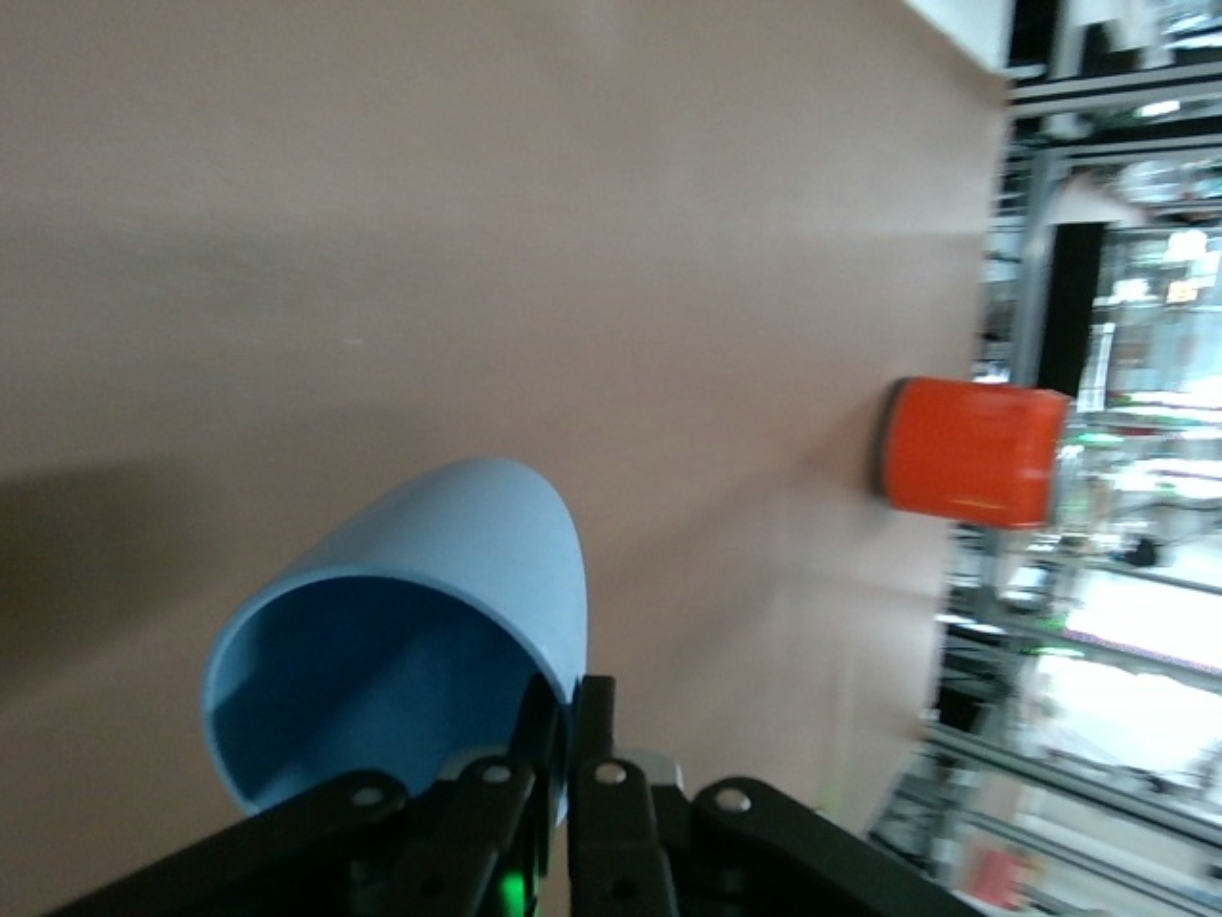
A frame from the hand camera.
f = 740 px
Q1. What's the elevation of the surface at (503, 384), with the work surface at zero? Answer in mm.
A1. 0

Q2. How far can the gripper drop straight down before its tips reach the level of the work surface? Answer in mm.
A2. 205

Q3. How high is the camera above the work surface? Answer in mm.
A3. 301

